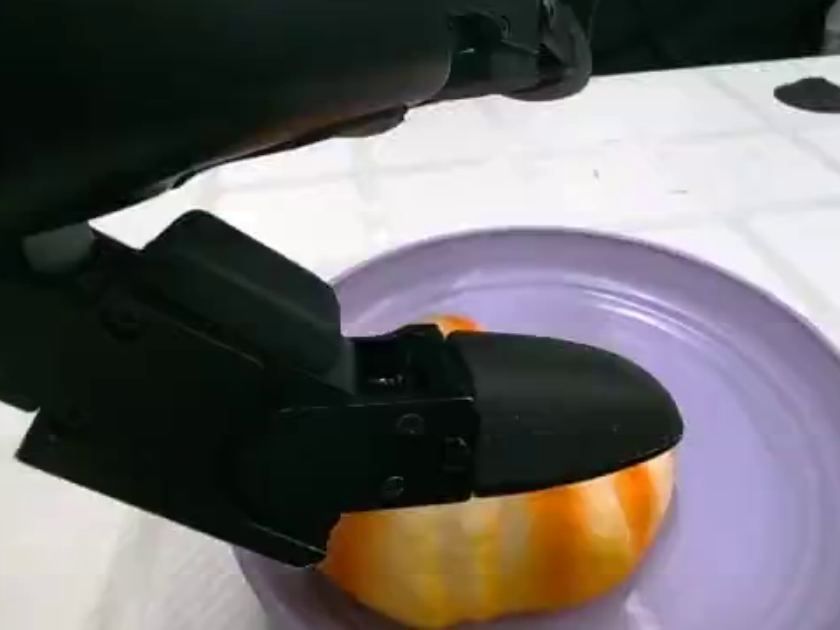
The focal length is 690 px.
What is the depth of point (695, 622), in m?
0.182
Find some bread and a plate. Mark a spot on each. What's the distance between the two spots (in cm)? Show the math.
Bread: at (496, 555), depth ≈ 16.7 cm
Plate: at (784, 426), depth ≈ 23.3 cm
Difference across the image ≈ 10.3 cm
Depth difference = 23.3 - 16.7 = 6.6 cm
Distance = √(difference across the image² + depth difference²) = √(10.3² + 6.6²) = 12.2 cm
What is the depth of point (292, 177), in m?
0.406
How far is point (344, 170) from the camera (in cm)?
41.2
